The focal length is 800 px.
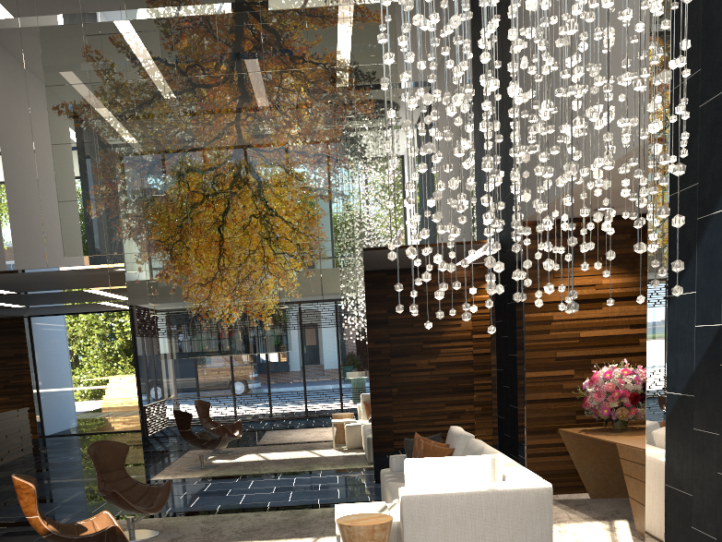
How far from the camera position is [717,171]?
4326 mm

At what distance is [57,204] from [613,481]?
22.7ft

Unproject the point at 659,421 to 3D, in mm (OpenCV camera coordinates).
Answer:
(1827, 904, 4876)

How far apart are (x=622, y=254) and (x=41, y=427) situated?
1457 centimetres

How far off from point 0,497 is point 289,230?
5.28m

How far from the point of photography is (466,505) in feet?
17.2

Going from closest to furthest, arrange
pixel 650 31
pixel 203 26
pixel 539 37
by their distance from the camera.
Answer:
pixel 539 37, pixel 650 31, pixel 203 26

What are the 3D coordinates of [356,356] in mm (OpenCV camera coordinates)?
(-51, 1005, 9595)

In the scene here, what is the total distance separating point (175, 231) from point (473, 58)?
3.91 meters

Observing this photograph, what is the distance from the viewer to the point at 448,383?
12.5 metres

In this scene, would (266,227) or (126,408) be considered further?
(126,408)

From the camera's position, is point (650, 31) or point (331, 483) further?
point (331, 483)

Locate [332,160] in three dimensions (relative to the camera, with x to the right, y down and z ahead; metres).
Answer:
(-0.31, -1.10, 8.86)

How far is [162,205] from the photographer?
28.7 feet

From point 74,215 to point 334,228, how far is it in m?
2.74

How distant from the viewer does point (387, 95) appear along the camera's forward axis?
8935 millimetres

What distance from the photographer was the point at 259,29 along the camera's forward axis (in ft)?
29.3

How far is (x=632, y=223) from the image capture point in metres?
8.45

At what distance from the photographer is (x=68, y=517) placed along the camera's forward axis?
8.32m

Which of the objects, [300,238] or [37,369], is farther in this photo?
[37,369]

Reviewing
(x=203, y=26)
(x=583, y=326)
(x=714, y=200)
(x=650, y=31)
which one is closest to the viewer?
(x=714, y=200)

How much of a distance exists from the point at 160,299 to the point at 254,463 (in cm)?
230

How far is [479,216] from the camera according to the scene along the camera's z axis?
980cm
